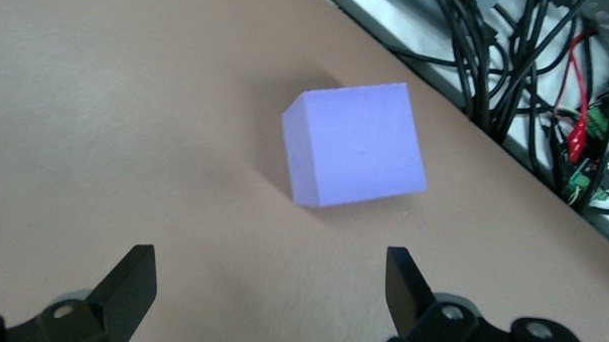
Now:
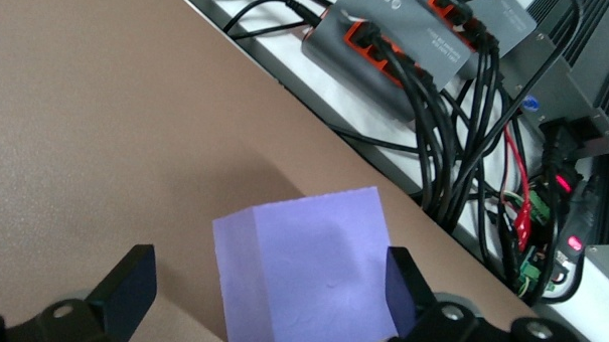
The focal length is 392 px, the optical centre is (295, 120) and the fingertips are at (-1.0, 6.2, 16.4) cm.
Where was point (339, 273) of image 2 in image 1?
[369, 143]
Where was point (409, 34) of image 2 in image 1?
out of view
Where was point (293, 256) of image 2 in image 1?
[332, 128]
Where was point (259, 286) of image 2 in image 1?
[308, 148]
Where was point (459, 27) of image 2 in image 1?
out of view
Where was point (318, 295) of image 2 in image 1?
[351, 157]
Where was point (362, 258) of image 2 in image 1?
[389, 135]
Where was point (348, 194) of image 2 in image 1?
[380, 87]
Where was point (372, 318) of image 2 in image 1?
[395, 178]
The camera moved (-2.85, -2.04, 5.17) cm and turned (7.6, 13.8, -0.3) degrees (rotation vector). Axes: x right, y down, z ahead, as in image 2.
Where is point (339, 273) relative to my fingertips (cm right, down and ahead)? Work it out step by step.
Same point in image 1: (369, 143)
Lens distortion: small
With the camera's turn undone = (369, 143) rotated by (-7.6, -13.8, 0.3) degrees = (274, 195)
Disparity in y = 195 − 273 = -78 px
Pixels from centre = 195 − 120 = 75 px
Depth = (focal length × move down − pixels from centre × move ahead) / disparity = (392 × (-2.04) − 75 × 5.17) / (-78) = (-799.68 − 387.75) / (-78) = -1187.43 / (-78) = 15.2 cm
Right of the camera = (x − centre x) × depth / focal length = (339 − 295) × 15.2 / 392 = 1.7 cm
Down from the camera = (y − centre y) × depth / focal length = (273 − 120) × 15.2 / 392 = 5.9 cm
Offset = (right, down, depth) − fingertips = (1.7, 5.9, 15.2) − (-1.0, 6.2, 16.4) = (2.7, -0.3, -1.2) cm
Between the fingers? maybe
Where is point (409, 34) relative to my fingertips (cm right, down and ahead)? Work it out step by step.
Same point in image 1: out of view, so can't triangulate
Depth by eye ≈ 25.1 cm
Right of the camera = (x − centre x) × depth / focal length = (409 − 295) × 25.1 / 392 = 7.3 cm
Down from the camera = (y − centre y) × depth / focal length = (34 − 120) × 25.1 / 392 = -5.5 cm
Offset = (right, down, depth) − fingertips = (7.3, -5.5, 25.1) − (-1.0, 6.2, 16.4) = (8.3, -11.7, 8.7) cm
Between the fingers? no
